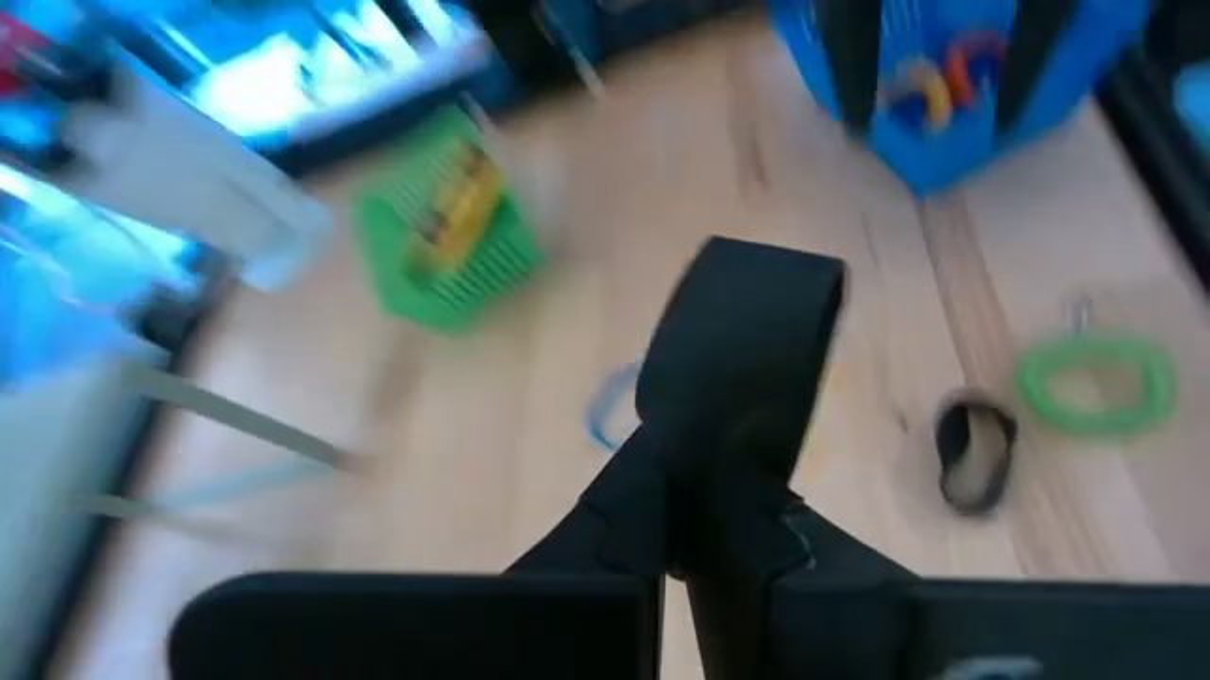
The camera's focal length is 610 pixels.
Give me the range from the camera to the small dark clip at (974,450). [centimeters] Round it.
Roughly 27 cm from the viewpoint.
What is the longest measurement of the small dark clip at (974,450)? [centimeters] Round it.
It's 5 cm long.
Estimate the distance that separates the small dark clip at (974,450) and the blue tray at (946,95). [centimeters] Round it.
Around 19 cm.
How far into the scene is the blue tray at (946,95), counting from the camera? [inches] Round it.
That's 13 in.
